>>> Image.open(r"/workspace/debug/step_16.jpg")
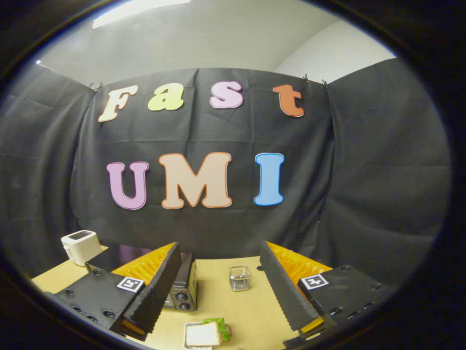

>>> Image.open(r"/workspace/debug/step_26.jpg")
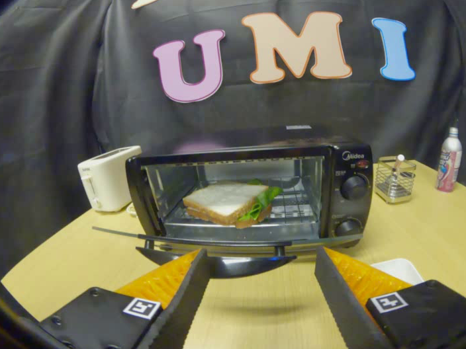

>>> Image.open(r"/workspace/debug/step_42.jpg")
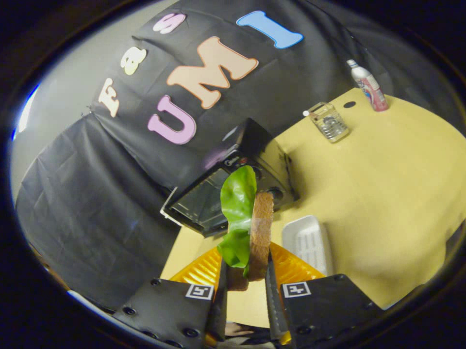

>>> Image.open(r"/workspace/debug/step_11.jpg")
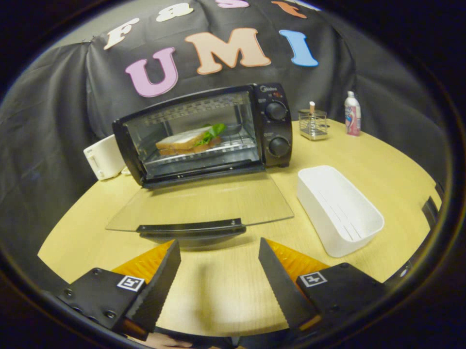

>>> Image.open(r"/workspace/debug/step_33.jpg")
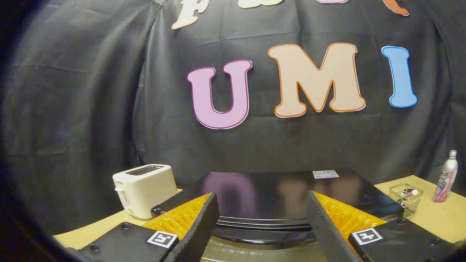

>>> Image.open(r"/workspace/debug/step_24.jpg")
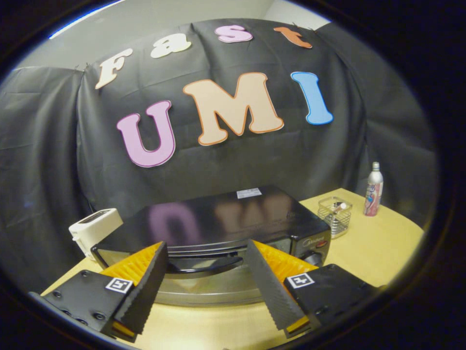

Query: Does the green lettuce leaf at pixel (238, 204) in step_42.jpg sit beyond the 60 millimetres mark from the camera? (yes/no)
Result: yes
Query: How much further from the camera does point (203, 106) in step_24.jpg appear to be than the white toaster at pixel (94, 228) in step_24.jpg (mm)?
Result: Measured from the camera, point (203, 106) in step_24.jpg sits behind the white toaster at pixel (94, 228) in step_24.jpg by 250 millimetres.
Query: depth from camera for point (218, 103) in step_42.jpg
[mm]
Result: Along the camera's viewing axis, point (218, 103) in step_42.jpg is 690 millimetres out.
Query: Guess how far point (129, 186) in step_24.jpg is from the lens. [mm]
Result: The distance between the lens and point (129, 186) in step_24.jpg is 666 millimetres.
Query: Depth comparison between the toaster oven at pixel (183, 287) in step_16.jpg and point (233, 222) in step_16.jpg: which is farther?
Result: Seen from the camera, of the toaster oven at pixel (183, 287) in step_16.jpg and point (233, 222) in step_16.jpg the further one is point (233, 222) in step_16.jpg.
